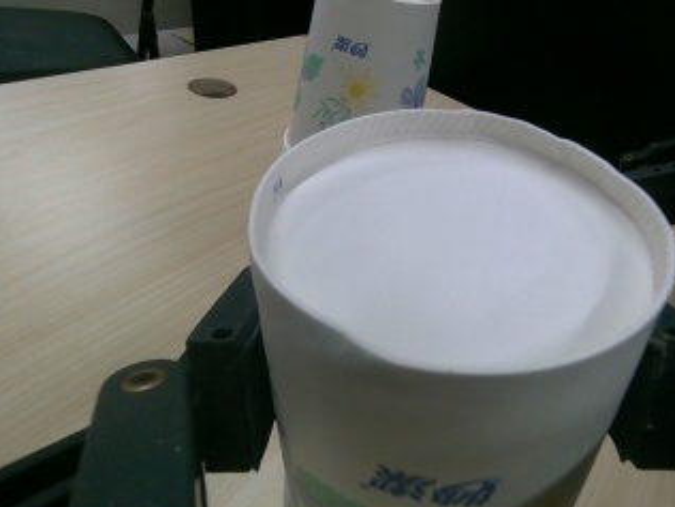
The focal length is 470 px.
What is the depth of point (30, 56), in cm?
92.7
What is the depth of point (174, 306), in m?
0.270
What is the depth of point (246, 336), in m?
0.074
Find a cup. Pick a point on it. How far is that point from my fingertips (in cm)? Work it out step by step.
Where the fingertips would meet: at (422, 287), depth ≈ 11.4 cm
Cup: at (466, 253), depth ≈ 7.0 cm
Ahead = object depth - fingertip depth = 7.0 - 11.4 = -4.4 cm
Right of the fingertips ≈ 0.3 cm
Down from the fingertips ≈ -0.8 cm
Distance = √(ahead² + right² + down²) = √((-4.4)² + 0.3² + (-0.8)²) = 4.5 cm
